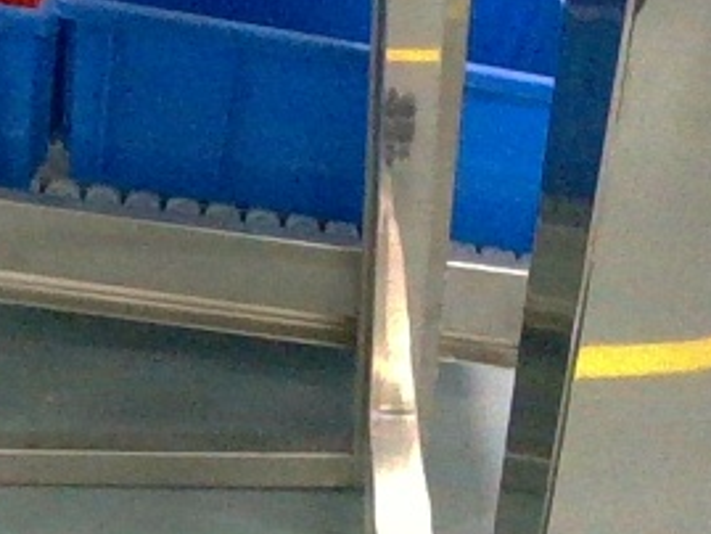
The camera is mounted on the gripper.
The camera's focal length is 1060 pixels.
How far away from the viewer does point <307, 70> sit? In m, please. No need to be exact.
0.85
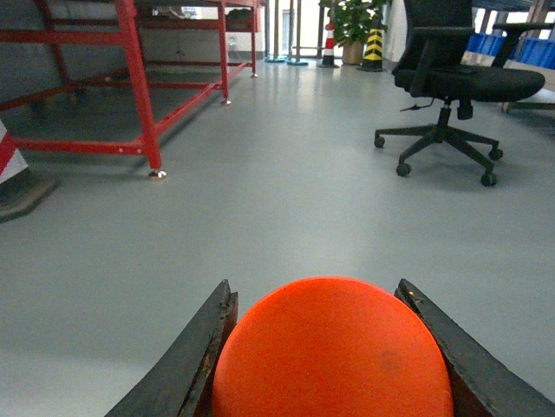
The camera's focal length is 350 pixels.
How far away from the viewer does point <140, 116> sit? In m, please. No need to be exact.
1.35
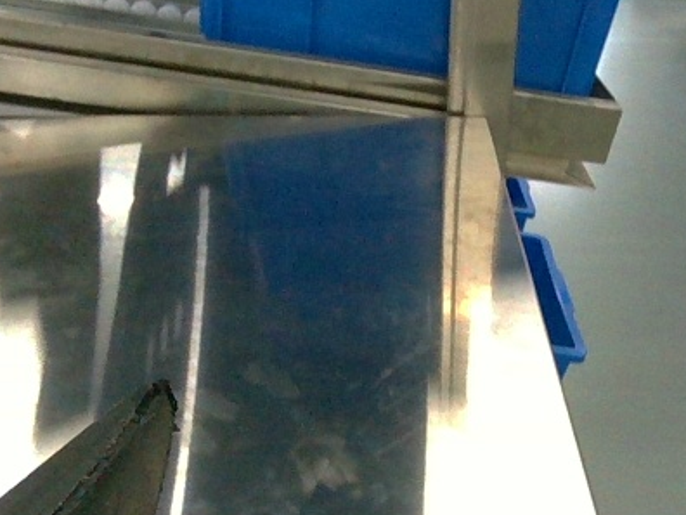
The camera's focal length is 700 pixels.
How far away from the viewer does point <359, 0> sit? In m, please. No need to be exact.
0.75
